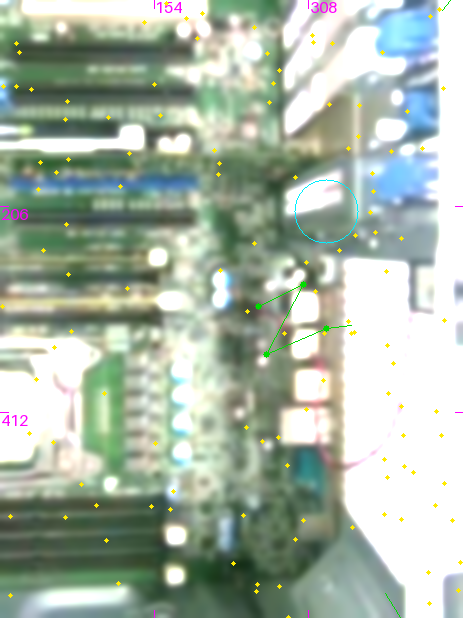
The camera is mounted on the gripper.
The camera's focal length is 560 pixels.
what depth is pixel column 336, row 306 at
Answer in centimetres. 25.7
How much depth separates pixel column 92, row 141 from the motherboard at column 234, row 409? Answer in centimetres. 8.6
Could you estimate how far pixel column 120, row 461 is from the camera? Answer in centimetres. 28.3
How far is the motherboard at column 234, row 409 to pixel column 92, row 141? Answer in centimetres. 15.1
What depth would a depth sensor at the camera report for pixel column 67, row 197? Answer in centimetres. 26.6
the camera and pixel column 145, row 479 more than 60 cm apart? No
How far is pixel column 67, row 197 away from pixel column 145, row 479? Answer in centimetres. 14.8
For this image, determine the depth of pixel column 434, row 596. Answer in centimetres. 16.1
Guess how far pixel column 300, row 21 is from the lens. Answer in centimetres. 23.7
